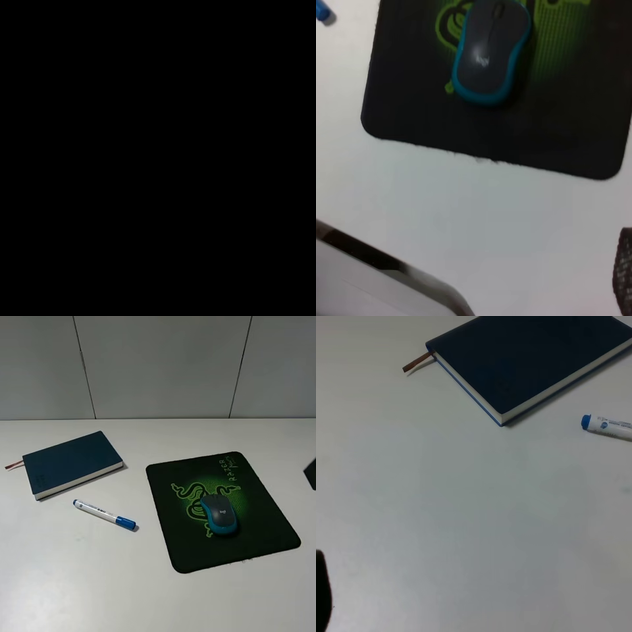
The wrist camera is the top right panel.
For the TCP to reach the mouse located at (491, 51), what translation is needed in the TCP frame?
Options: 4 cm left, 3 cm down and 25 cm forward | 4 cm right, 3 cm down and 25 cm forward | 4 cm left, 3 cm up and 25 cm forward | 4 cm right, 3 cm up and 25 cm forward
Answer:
4 cm right, 3 cm up and 25 cm forward
